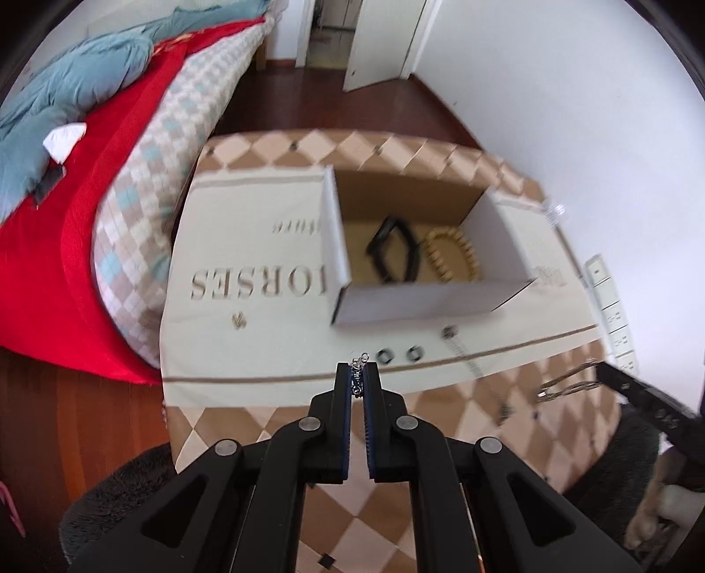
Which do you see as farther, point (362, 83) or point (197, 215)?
point (362, 83)

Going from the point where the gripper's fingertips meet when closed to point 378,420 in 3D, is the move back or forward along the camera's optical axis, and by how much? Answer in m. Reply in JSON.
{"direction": "back", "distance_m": 0.048}

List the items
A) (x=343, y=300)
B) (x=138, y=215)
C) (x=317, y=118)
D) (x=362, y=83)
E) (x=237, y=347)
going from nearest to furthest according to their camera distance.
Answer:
(x=343, y=300) → (x=237, y=347) → (x=138, y=215) → (x=317, y=118) → (x=362, y=83)

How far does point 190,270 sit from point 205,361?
0.302 feet

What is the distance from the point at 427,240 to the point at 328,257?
0.125m

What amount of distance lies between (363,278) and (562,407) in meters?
0.293

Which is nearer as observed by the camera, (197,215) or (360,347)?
(360,347)

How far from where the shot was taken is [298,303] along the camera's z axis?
23.6 centimetres

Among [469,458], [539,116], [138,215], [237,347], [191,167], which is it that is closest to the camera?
[469,458]

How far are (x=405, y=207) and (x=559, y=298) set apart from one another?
26.4 cm

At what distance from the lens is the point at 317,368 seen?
0.215 m

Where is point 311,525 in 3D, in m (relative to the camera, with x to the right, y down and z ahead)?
(-0.034, 0.179, 0.157)

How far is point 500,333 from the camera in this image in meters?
0.265

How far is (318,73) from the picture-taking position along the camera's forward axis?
147.9cm

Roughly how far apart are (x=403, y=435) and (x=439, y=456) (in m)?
0.014

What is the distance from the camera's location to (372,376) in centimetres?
10.9

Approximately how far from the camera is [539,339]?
0.274m

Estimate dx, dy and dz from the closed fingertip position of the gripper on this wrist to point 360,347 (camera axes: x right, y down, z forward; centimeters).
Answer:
(0.5, 0.6, 9.9)

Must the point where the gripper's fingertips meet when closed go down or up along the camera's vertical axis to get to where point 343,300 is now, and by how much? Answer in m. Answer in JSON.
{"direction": "up", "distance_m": 0.034}

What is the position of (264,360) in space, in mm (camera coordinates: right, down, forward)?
(-74, 50, 209)

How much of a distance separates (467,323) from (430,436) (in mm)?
211

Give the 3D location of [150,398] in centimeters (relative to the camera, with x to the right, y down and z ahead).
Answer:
(-53.1, 25.8, 52.2)

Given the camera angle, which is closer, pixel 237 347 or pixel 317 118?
pixel 237 347

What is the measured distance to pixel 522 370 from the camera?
0.251m

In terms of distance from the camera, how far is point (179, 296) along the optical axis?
0.704 ft

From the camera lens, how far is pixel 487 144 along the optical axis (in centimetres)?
115.2

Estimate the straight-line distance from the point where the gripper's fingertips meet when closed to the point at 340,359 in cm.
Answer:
9.3
